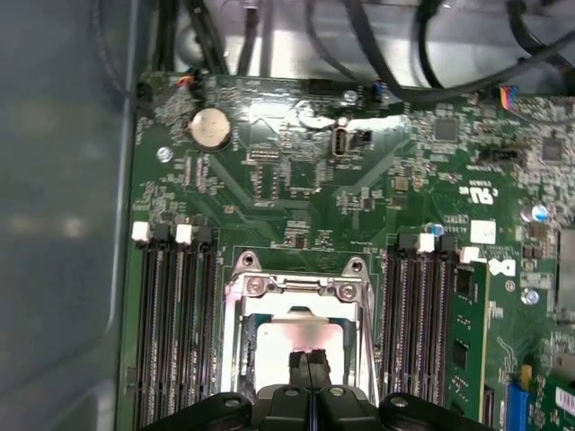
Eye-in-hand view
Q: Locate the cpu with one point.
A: <295, 342>
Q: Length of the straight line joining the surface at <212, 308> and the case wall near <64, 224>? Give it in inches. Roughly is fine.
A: 3
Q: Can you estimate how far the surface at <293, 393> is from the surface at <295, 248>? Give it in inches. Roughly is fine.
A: 3
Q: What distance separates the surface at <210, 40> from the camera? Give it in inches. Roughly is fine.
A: 8
